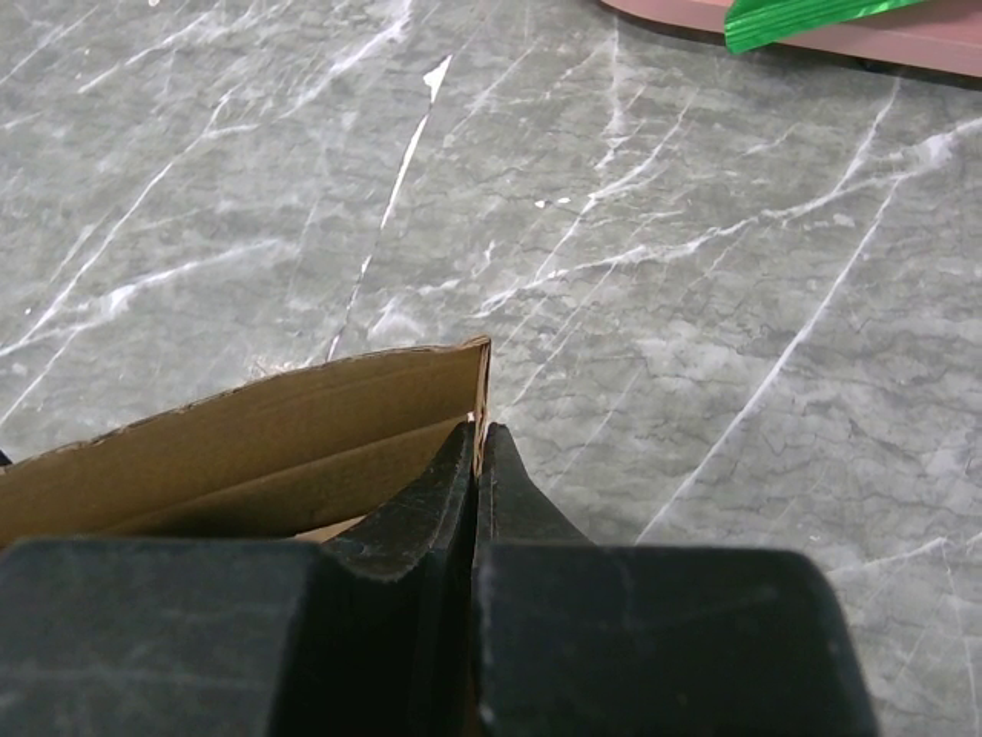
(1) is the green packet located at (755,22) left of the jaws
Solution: No
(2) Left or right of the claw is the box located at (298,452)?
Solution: Left.
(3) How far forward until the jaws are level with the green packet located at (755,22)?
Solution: I'd say 7.1 inches.
